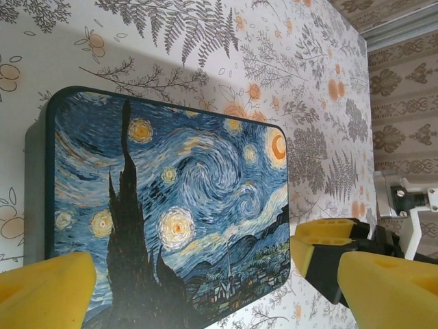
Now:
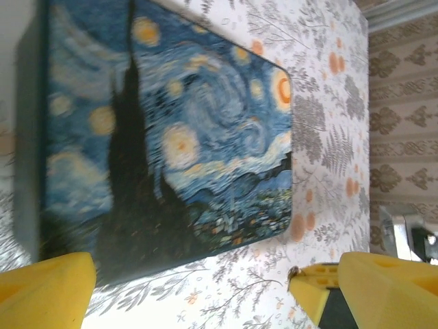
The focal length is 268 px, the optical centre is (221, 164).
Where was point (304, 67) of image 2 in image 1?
[303, 100]
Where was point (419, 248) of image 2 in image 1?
hidden
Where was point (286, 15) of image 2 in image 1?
[282, 52]
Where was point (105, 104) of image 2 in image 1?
[105, 207]
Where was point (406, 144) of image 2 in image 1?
[412, 162]
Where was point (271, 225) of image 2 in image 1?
[269, 281]
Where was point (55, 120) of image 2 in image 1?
[59, 234]
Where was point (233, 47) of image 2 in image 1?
[225, 120]
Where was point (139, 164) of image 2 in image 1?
[137, 255]
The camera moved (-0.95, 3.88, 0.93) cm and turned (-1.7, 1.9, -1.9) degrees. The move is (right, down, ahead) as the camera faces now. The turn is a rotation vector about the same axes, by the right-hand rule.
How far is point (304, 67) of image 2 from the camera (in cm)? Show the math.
Match in image 1: (303, 100)
Lens distortion: small
Corrected for the turn = (303, 100) rotated by (1.7, -1.9, 1.9) degrees = (296, 95)
Parallax in y = 95 − 67 = 28 px
Pixels from centre = 95 − 164 = -69 px
Depth = (focal length × move down − pixels from centre × move ahead) ÷ parallax = (268 × 3.88 − (-69) × 0.93) ÷ 28 = (1039.84 − (-64.17)) ÷ 28 = 1104.01 ÷ 28 = 39.4 cm
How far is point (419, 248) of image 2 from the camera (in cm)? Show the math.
Match in image 1: hidden, so can't triangulate
Depth by eye ≈ 20.3 cm
